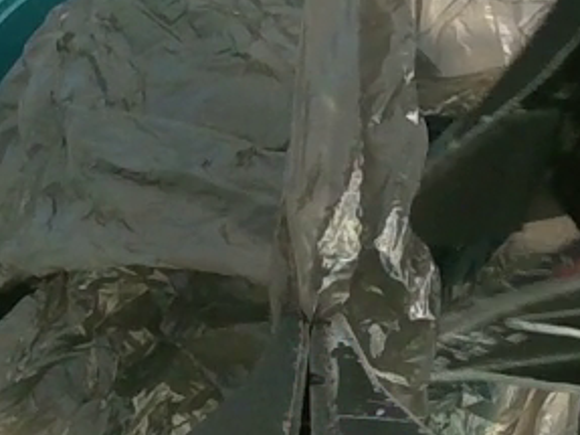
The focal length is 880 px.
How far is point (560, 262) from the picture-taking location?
214 mm

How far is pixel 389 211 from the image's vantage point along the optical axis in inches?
5.64

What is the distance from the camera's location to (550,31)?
0.790 ft

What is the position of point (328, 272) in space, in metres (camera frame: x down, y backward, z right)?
(0.009, -0.138, 0.006)

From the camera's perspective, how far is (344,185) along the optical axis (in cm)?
14.0

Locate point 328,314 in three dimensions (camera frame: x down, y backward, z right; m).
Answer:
(0.015, -0.139, 0.006)

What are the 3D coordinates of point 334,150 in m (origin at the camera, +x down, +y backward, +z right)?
(-0.011, -0.142, 0.007)

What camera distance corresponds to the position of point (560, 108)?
249mm

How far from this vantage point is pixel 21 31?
320 mm

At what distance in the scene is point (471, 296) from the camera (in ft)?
0.734

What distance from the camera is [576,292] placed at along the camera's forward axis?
0.220m

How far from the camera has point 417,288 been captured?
148 millimetres
